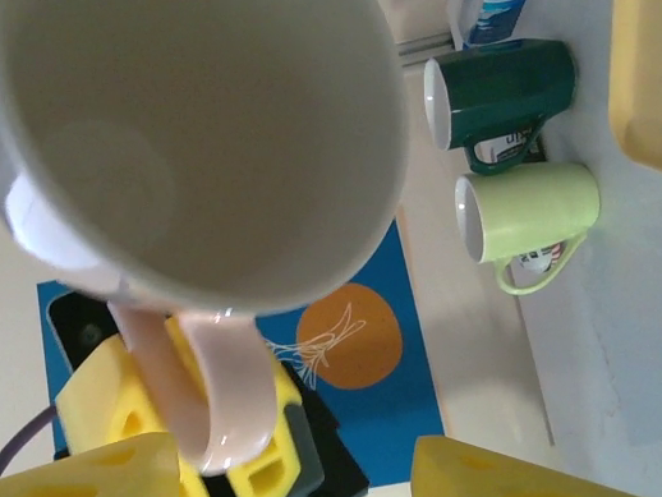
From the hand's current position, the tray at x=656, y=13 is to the right.
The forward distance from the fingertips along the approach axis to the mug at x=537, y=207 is 33.5cm.
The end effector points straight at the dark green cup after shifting 17.0cm right and 2.6cm up.
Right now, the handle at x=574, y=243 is 43.2cm from the gripper tips.
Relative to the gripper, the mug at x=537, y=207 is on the right.
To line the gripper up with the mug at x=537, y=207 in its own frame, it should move 20.4cm right and 6.3cm down.
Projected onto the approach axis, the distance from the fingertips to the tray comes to 28.5cm.
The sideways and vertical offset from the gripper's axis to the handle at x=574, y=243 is 24.7cm right and 9.8cm down.
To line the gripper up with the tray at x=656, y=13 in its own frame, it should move 22.5cm right and 8.0cm up.
